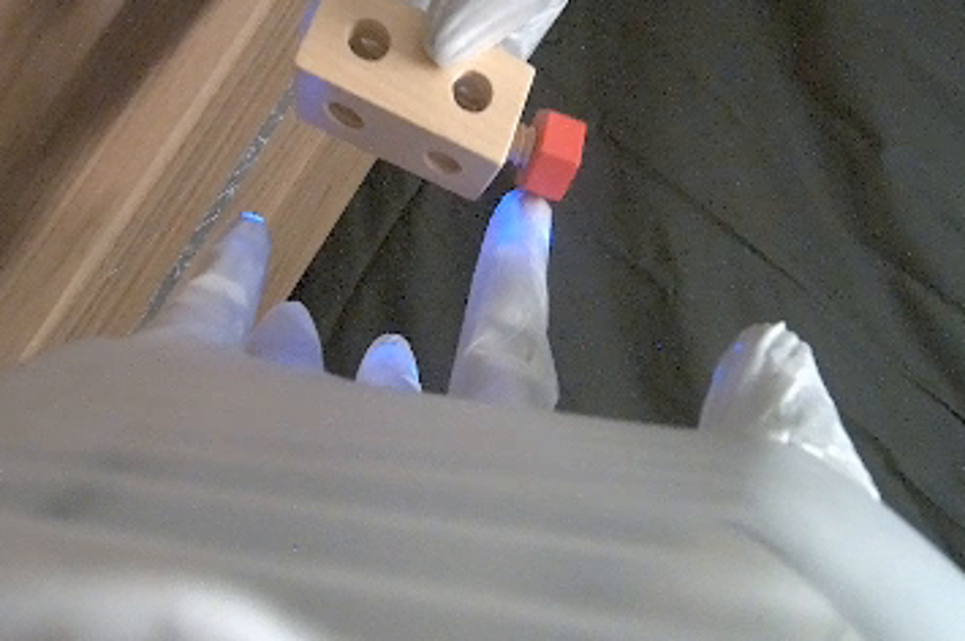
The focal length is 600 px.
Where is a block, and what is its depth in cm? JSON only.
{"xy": [409, 85], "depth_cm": 16.1}
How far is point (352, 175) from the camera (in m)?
0.587
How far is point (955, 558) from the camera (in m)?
0.629
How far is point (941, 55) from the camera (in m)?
0.660
